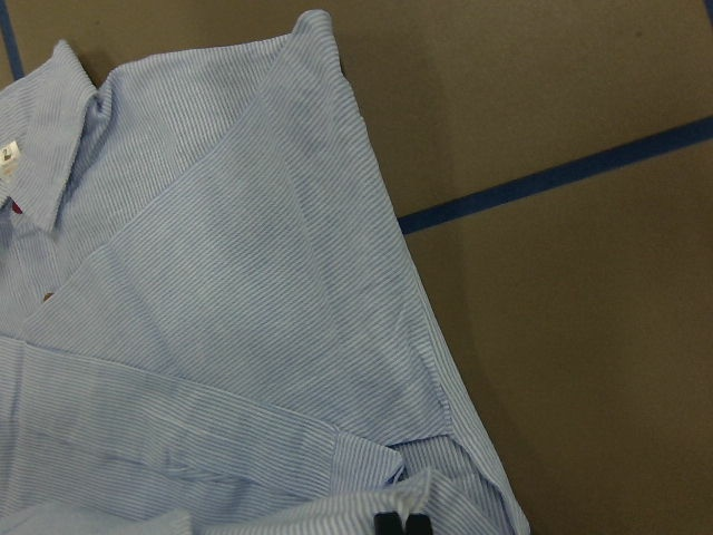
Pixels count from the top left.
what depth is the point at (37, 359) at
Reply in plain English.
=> The depth at the point at (37, 359) is 353 millimeters.
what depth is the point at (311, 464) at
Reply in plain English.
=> The depth at the point at (311, 464) is 292 millimeters.
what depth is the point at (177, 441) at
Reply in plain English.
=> The depth at the point at (177, 441) is 324 millimeters.
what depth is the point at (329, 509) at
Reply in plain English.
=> The depth at the point at (329, 509) is 179 millimeters.
